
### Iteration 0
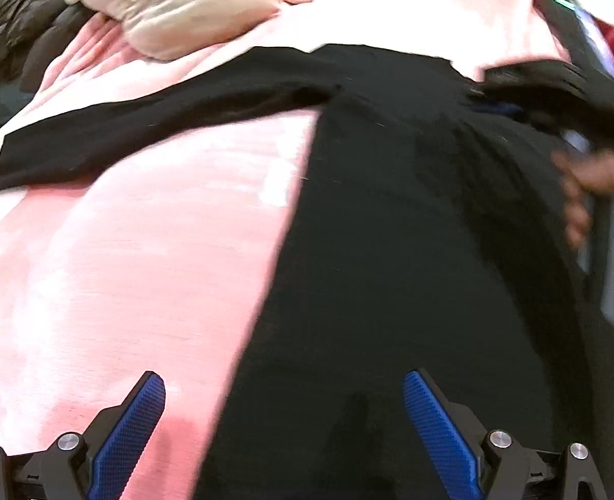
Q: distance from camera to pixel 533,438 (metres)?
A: 0.127 m.
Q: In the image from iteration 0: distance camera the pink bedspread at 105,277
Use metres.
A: 0.170 m.

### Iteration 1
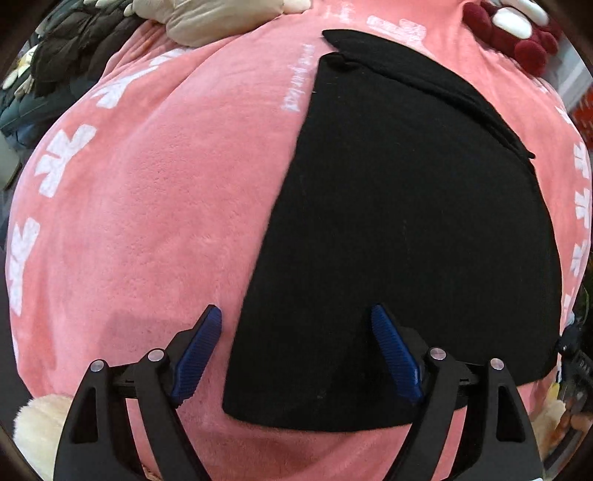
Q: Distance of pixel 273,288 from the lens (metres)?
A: 0.124 m.
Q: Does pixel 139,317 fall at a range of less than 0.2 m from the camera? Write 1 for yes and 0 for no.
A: 1
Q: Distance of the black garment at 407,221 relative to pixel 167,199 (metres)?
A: 0.166 m.
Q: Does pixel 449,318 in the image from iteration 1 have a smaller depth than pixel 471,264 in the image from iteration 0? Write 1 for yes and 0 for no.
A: 1
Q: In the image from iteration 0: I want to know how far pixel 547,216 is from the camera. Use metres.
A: 0.216 m.
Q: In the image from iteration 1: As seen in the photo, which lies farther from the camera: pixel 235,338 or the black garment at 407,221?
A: The black garment at 407,221.
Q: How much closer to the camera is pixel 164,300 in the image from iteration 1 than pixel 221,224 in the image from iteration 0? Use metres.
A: 0.063 m.
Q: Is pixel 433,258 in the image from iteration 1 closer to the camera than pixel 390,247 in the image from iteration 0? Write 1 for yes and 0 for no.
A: 1
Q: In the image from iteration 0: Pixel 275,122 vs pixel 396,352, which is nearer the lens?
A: Pixel 396,352.
